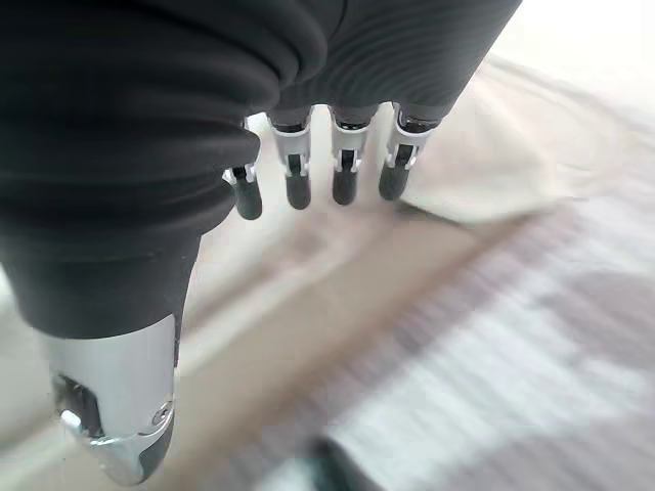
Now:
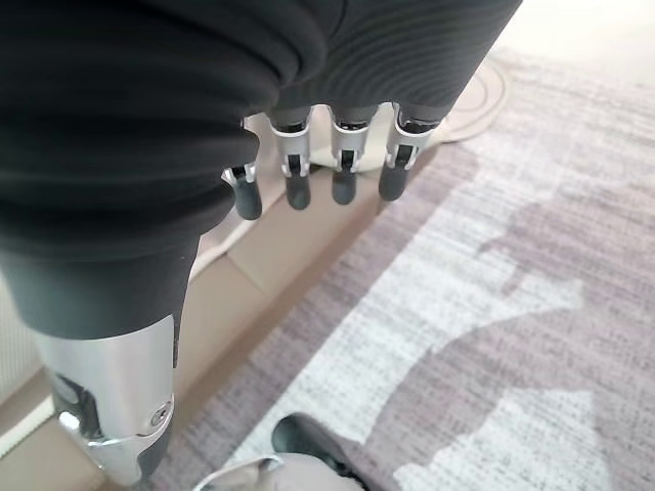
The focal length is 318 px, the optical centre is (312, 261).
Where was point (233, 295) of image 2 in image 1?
[298, 315]
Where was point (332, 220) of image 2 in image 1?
[409, 262]
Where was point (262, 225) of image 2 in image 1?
[339, 253]
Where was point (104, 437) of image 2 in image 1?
on the gripper
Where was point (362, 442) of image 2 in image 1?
out of view
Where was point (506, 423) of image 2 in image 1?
out of view
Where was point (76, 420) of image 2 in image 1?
on the gripper
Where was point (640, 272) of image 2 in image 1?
out of view
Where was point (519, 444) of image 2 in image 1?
out of view
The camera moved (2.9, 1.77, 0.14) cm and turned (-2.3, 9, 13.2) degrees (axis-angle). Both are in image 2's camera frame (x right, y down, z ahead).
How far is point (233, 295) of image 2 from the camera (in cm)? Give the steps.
In image 1: (298, 315)
Lens distortion: small
Corrected for the turn = (298, 315) rotated by (2.3, -9, -13.2) degrees = (259, 310)
Parallax in x = 259 − 233 = 26 px
Pixels from centre = 259 − 312 = -53 px
Depth = (focal length × move right − pixels from centre × move ahead) ÷ parallax = (318 × 2.9 − (-53) × 0.14) ÷ 26 = (922.2 − (-7.42)) ÷ 26 = 929.62 ÷ 26 = 35.8 cm
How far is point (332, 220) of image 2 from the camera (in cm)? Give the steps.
In image 1: (409, 262)
Lens distortion: small
Corrected for the turn = (409, 262) rotated by (2.3, -9, -13.2) degrees = (353, 234)
Parallax in x = 353 − 332 = 21 px
Pixels from centre = 353 − 312 = 41 px
Depth = (focal length × move right − pixels from centre × move ahead) ÷ parallax = (318 × 2.9 − 41 × 0.14) ÷ 21 = (922.2 − 5.74) ÷ 21 = 916.46 ÷ 21 = 43.6 cm
